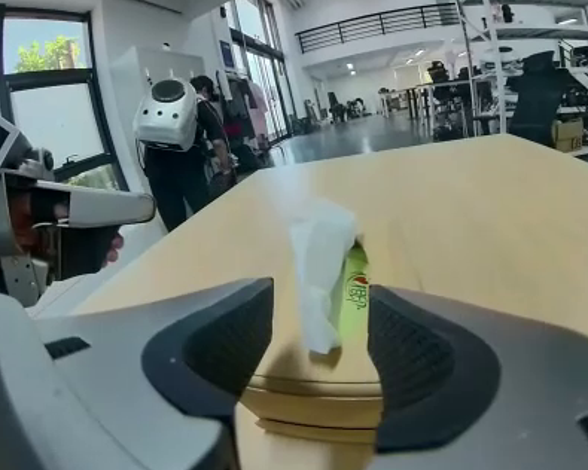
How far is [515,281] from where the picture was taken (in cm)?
17.7

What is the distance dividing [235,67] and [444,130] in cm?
330.2

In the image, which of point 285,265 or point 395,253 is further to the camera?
point 285,265

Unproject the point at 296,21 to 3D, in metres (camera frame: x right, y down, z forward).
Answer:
(-0.095, -5.206, 4.003)

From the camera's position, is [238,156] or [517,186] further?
[238,156]

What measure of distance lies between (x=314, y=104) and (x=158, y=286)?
17.194 feet

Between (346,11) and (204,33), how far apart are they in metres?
3.772

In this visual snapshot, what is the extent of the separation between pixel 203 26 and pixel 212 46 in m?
0.335

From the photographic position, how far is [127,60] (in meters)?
1.304

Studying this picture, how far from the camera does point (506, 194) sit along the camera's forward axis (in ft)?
0.965

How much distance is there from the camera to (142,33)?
1539 mm

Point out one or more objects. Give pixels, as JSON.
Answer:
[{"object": "upright tissue", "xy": [319, 274]}]

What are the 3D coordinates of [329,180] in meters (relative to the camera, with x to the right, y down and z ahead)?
(0.097, -0.148, 0.603)

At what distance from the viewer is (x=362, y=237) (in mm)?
344

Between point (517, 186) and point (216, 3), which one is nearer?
point (517, 186)

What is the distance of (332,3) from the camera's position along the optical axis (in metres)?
3.530

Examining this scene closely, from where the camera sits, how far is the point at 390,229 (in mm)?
337

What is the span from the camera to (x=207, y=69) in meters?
2.471
